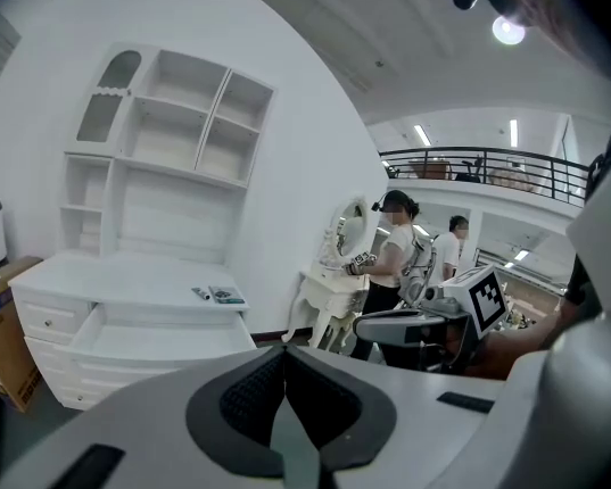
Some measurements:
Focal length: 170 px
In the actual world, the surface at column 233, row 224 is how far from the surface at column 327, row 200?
91cm.
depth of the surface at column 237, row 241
92cm.
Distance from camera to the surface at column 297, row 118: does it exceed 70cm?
Yes.
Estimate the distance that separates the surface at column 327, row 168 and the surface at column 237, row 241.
107cm.
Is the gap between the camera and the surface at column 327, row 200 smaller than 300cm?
Yes.
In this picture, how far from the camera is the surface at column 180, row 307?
48cm.
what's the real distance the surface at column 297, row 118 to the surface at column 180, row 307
150cm.
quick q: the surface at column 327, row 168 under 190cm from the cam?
Yes.
